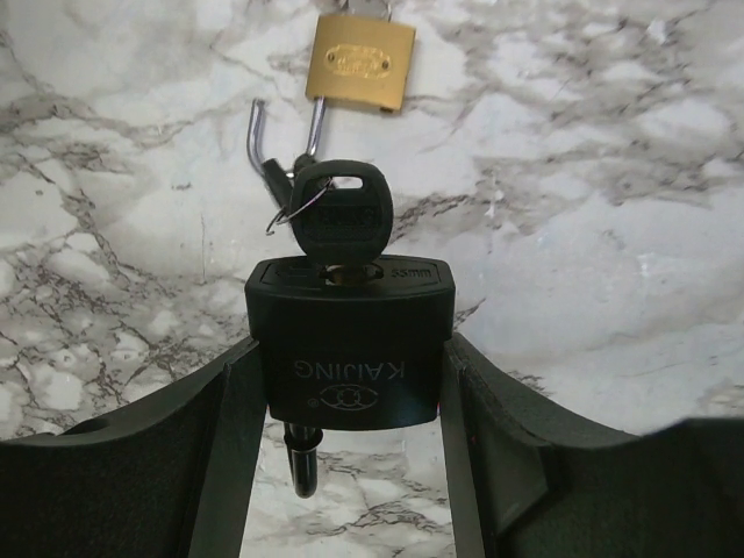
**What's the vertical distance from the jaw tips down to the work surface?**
about 8.3 centimetres

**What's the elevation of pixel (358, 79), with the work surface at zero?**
about 1.6 centimetres

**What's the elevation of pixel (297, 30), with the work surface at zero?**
about 0.0 centimetres

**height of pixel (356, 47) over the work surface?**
about 1.7 centimetres

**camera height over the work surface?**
about 23.1 centimetres

